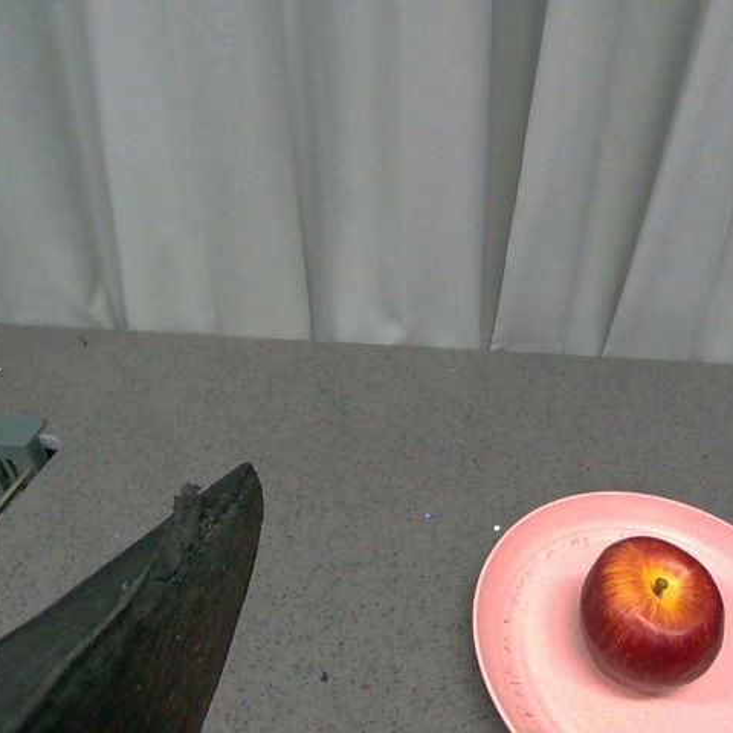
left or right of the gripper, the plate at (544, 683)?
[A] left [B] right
B
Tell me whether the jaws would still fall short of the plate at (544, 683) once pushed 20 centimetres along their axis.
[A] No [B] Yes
A
